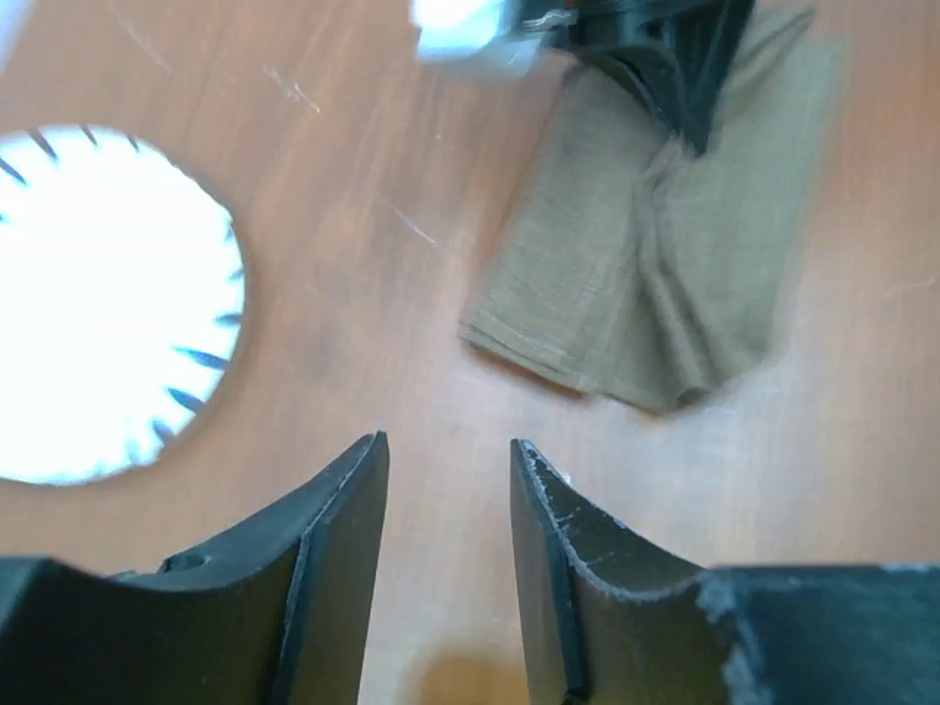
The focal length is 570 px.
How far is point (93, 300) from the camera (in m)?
0.345
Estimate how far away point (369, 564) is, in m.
0.124
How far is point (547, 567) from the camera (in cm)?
8.1
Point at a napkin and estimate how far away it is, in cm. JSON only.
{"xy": [661, 281], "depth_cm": 30.3}
